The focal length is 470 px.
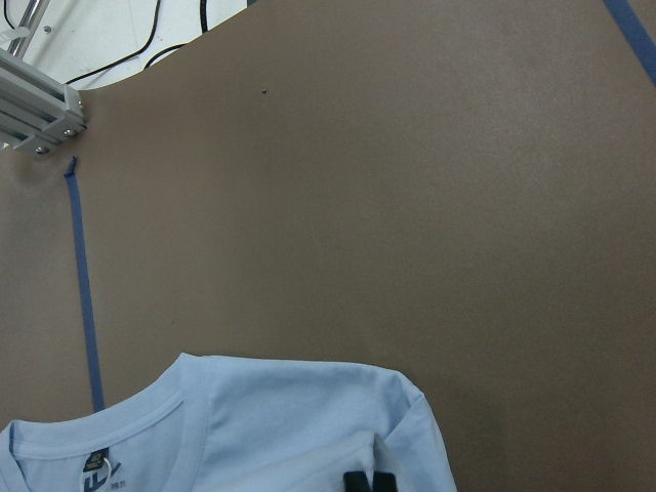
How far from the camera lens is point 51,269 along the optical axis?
0.382 meters

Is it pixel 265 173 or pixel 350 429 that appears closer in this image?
pixel 350 429

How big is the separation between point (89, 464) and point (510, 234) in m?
0.313

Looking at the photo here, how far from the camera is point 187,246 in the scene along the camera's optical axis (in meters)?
0.337

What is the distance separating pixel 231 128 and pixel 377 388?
0.209m

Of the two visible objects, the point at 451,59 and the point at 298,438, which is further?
the point at 451,59

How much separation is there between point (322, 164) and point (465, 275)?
116 millimetres

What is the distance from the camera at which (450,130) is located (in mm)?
283

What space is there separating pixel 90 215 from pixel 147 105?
100 mm

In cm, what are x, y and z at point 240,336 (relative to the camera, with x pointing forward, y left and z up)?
(30.5, 5.7, -5.9)

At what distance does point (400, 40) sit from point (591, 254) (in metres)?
0.178

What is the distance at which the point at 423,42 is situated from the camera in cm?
30.3

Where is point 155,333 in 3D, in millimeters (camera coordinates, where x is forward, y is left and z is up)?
(331, 121, -62)

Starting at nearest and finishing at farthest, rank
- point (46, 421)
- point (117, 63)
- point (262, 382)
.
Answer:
1. point (262, 382)
2. point (46, 421)
3. point (117, 63)

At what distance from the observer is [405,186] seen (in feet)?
0.936

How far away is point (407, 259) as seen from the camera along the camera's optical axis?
0.902ft

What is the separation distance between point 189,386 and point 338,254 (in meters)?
0.131

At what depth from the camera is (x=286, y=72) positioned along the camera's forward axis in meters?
0.338

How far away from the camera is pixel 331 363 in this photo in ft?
0.900

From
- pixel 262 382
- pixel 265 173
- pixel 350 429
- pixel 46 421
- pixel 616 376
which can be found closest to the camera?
pixel 616 376

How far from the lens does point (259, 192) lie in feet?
1.059

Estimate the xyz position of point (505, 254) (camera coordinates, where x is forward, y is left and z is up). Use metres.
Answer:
(0.256, -0.095, -0.005)

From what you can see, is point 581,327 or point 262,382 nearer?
point 581,327
